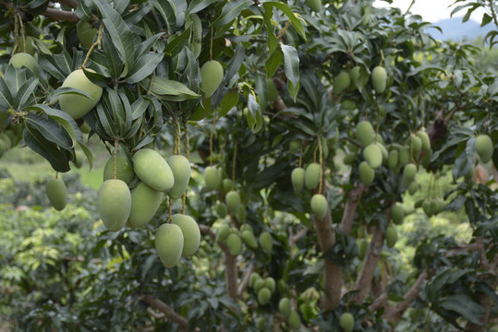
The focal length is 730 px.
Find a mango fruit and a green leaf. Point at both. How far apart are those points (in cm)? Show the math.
Mango fruit: pixel (114, 204), depth ≈ 152.9 cm
Green leaf: pixel (291, 68), depth ≈ 176.3 cm
Offset across the image ≈ 49.6 cm
Depth offset = 176.3 - 152.9 = 23.4 cm
Straight-line distance = √(offset across the image² + depth offset²) = √(49.6² + 23.4²) = 54.8 cm
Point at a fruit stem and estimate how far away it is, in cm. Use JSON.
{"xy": [212, 137], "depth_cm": 244.3}
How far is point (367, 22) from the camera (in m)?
2.636
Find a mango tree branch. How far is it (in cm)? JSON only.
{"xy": [369, 266], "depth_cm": 321.6}
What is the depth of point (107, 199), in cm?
152.6
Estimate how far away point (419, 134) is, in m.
2.735
